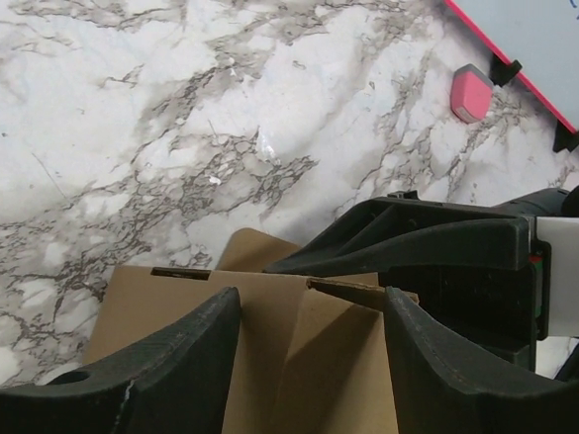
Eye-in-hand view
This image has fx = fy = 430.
Question: In photo terms, if a rope tied to the pink eraser is pulled rightwards, does the pink eraser move toward the centre or away from the centre?
Answer: away from the centre

Question: Which direction, left or right, would you tug the pink eraser to get it farther from the middle of the image?
Answer: right

